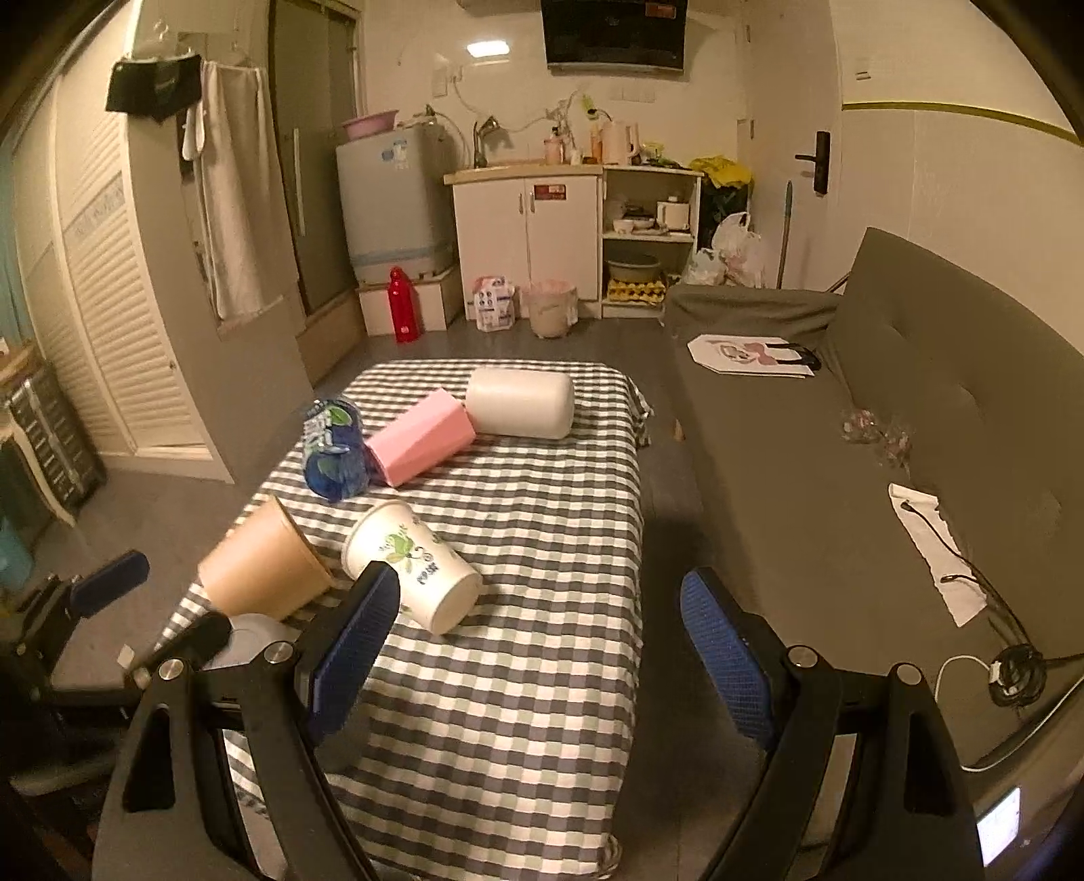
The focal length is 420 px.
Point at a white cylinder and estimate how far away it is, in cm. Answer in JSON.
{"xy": [506, 402], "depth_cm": 41.0}
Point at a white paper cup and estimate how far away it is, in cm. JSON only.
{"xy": [438, 582], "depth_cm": 24.5}
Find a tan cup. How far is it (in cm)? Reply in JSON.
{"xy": [265, 567], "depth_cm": 23.6}
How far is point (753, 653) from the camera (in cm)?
7.1
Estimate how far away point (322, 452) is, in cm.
33.9
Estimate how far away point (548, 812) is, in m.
0.169
